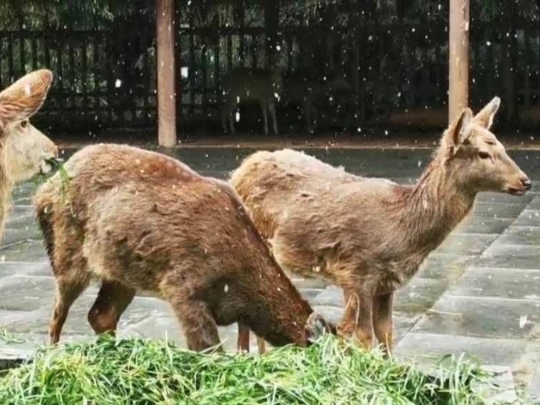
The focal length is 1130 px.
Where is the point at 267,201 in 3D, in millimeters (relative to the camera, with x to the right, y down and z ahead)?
(-16, -4, 6434)

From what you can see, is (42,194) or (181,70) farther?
(181,70)

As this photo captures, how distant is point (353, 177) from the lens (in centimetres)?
657

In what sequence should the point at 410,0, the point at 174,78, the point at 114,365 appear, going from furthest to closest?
the point at 410,0, the point at 174,78, the point at 114,365

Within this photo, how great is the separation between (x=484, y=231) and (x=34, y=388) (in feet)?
23.2

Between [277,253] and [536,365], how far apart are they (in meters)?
1.49

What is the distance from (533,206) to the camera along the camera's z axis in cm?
1241

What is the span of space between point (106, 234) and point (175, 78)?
16.0m

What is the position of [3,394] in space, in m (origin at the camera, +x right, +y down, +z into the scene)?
(-1.01, 0.73, 4.25)

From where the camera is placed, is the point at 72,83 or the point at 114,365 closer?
the point at 114,365

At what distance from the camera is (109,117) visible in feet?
80.2

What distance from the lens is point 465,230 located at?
10726mm

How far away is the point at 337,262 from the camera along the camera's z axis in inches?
236

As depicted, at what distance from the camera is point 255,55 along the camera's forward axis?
80.3 ft

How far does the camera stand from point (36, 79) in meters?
4.28

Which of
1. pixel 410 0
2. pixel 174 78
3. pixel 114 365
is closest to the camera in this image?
pixel 114 365

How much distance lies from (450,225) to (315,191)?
798 millimetres

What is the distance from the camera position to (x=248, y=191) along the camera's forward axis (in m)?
6.54

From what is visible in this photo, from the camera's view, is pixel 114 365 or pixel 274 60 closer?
pixel 114 365

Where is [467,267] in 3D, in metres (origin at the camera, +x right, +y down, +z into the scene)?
(1.54, 0.50, 8.85)

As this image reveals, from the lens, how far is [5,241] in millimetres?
10206

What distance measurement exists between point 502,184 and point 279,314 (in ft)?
5.75

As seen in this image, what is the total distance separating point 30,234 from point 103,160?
17.5ft
